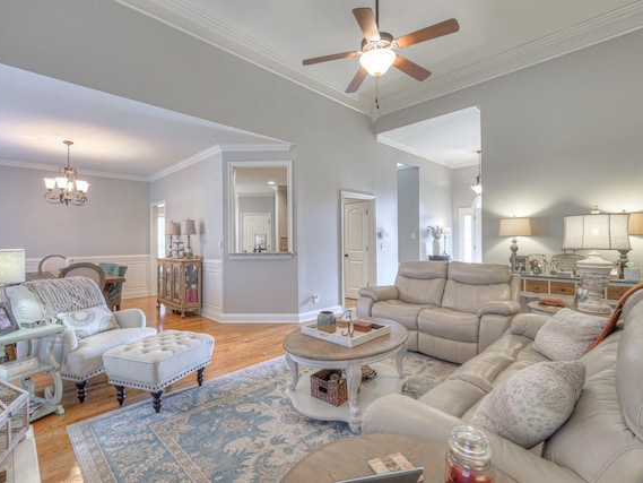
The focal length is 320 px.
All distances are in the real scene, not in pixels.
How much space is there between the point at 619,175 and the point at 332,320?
382 cm

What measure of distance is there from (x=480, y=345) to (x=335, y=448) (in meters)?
2.42

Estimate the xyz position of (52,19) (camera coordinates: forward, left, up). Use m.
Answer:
(2.66, 2.34, 1.92)

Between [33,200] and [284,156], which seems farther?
[33,200]

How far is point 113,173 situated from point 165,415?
20.0ft

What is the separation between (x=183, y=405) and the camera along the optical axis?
2.35m

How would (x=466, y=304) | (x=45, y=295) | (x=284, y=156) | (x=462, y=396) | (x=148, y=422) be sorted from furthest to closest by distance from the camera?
1. (x=284, y=156)
2. (x=466, y=304)
3. (x=45, y=295)
4. (x=148, y=422)
5. (x=462, y=396)

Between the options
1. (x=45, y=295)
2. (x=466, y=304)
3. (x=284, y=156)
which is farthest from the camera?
(x=284, y=156)

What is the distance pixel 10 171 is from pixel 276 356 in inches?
241

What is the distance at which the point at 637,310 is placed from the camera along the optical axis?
4.51ft

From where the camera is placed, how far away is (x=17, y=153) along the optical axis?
16.6 feet

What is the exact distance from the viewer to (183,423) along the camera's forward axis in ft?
6.99

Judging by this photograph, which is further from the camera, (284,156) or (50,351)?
(284,156)

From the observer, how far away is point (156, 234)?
23.8 ft

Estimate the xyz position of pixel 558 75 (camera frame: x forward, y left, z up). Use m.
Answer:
(4.15, -2.99, 2.10)

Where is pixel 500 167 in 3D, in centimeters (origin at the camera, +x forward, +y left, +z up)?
(465, -253, 105)

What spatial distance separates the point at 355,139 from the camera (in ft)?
18.9

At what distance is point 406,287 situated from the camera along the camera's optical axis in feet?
13.0

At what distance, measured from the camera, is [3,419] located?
1137 millimetres

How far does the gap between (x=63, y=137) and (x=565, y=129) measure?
670 centimetres

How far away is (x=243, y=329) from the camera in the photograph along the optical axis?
14.4ft

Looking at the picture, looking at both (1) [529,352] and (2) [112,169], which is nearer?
(1) [529,352]

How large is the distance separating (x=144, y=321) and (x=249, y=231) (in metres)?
6.24
